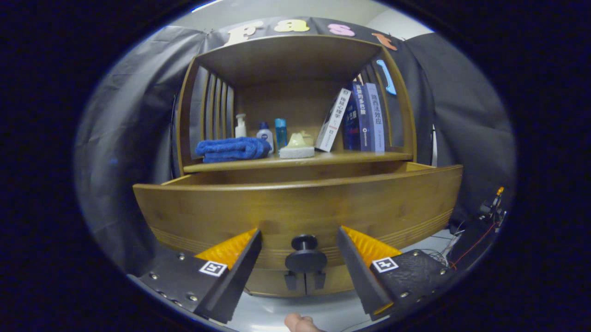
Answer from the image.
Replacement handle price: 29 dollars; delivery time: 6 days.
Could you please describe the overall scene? A piece of wooden furniture stands in front of dark draped material, with colourful letters along the top. Its shelf holds a blue towel, several bottles and a group of books, while the drawer beneath is pulled open. Two gripper fingers with orange parts and printed markers extend into the view from below.
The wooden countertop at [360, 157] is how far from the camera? 280 millimetres
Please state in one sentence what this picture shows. The picture shows a wide-angle view of a wooden cabinet with an open drawer, a shelf holding books, bottles and a blue towel, and two gripper fingers in the foreground.
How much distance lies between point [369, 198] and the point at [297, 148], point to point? 194 millimetres
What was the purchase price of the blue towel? The purchase price cannot be determined from the photo.
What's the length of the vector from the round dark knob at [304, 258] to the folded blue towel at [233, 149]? 303 millimetres
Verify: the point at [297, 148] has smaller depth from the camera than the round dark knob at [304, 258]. No
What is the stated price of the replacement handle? The stated price of the replacement handle is 29 dollars.
